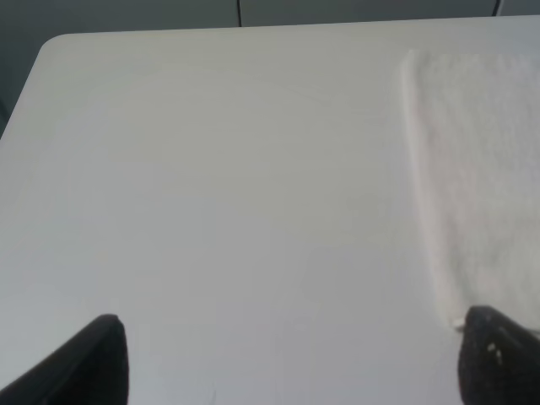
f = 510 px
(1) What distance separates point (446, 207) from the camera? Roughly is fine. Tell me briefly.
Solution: Roughly 46 cm.
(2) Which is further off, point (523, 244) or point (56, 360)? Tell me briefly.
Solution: Point (523, 244) is deeper.
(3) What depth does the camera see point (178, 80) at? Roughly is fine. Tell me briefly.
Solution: Roughly 58 cm from the viewpoint.
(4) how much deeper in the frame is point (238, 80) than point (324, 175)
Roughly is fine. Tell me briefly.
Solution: Just about 9 cm.
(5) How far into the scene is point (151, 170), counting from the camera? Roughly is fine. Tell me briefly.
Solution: Depth: 50 cm.
